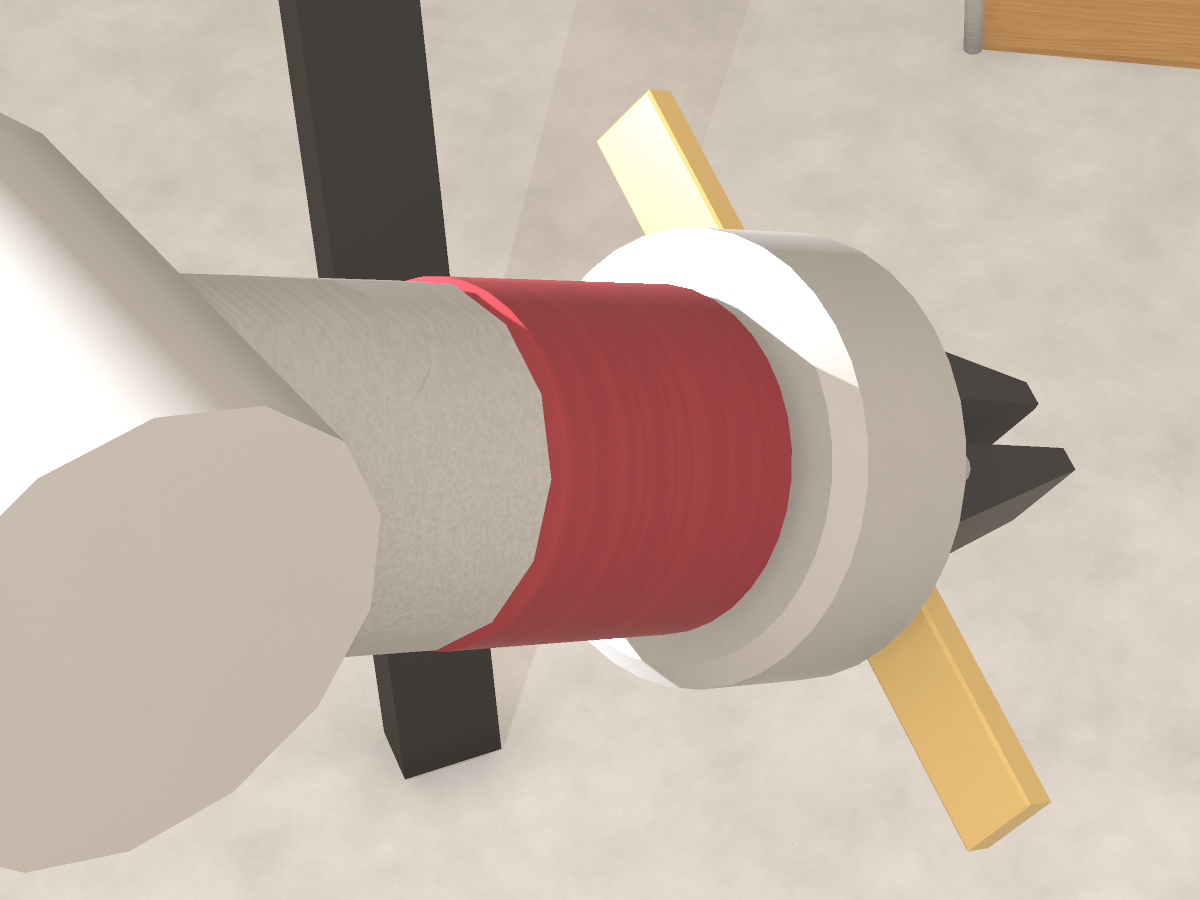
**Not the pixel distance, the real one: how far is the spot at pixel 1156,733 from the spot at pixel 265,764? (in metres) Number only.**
0.49

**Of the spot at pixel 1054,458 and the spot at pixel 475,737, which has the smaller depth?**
spot at pixel 1054,458

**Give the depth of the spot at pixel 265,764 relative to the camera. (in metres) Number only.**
1.93

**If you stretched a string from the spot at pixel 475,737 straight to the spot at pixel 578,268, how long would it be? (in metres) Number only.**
0.40

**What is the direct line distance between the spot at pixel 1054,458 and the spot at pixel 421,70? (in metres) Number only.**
1.06

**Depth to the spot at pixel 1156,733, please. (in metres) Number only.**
1.92

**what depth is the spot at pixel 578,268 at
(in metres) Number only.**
2.21

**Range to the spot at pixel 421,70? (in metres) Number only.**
1.59

